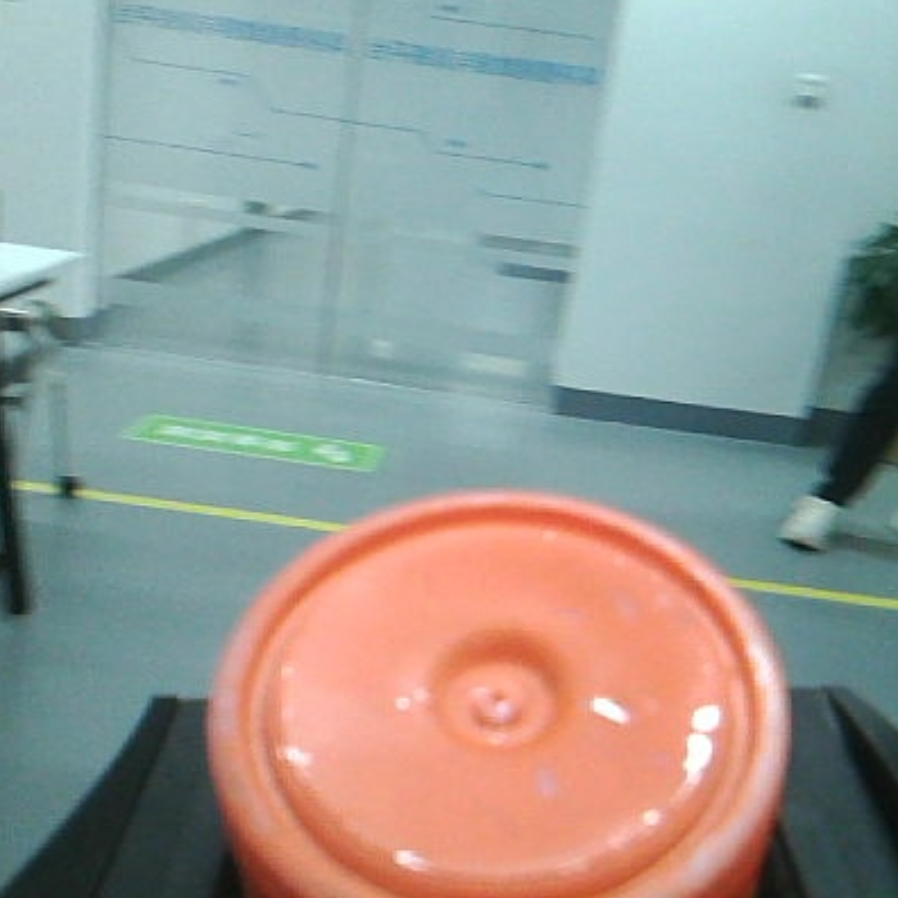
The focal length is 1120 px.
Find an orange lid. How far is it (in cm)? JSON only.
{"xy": [488, 701], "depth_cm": 8.7}
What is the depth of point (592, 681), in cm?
8.8
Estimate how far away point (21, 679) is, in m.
2.032
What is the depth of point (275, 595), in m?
0.094
